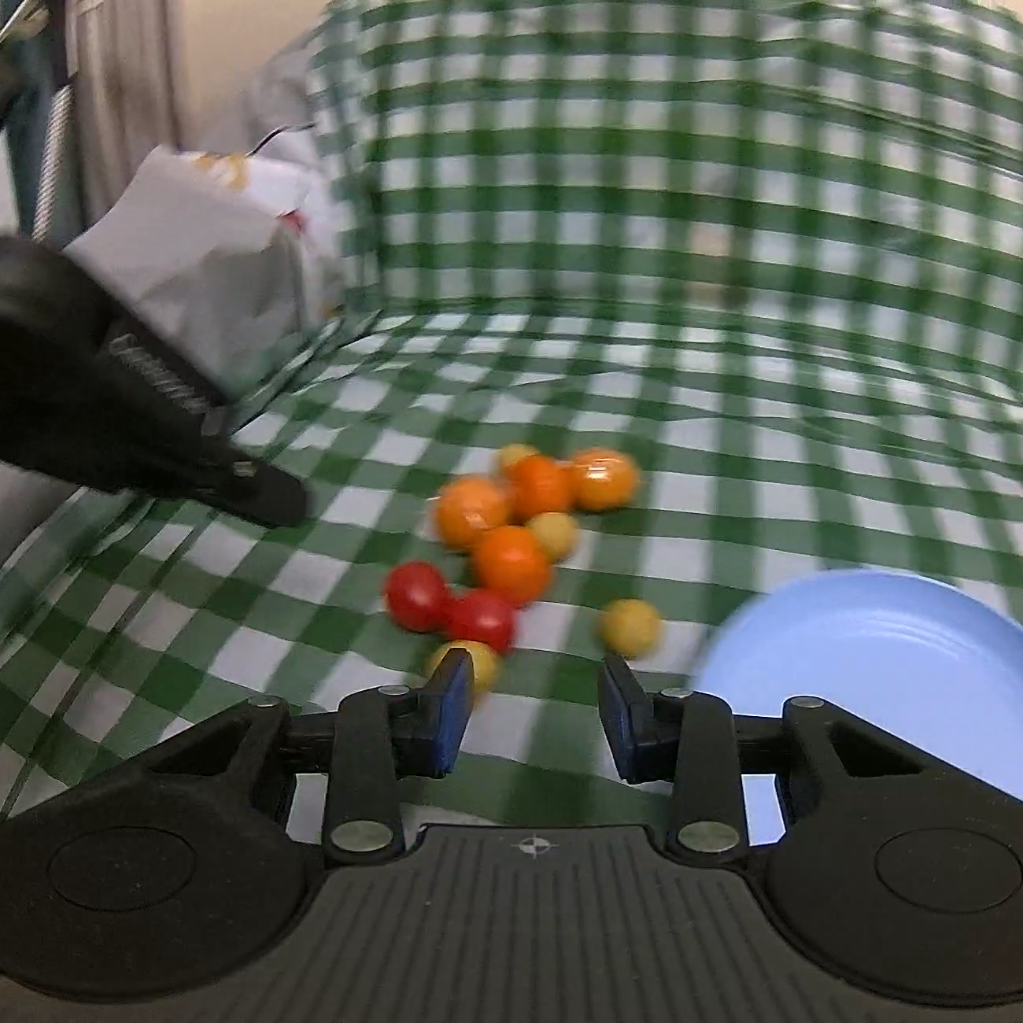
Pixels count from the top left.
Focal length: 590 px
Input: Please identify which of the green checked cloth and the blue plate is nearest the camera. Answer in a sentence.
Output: Of the green checked cloth and the blue plate, nearest the camera position is the blue plate.
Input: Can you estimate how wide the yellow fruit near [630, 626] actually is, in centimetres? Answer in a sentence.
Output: The true width of the yellow fruit near [630, 626] is 2.8 cm.
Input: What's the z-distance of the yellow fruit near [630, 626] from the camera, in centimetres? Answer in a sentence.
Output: As far as I can tell, the yellow fruit near [630, 626] is 25.2 cm from the camera.
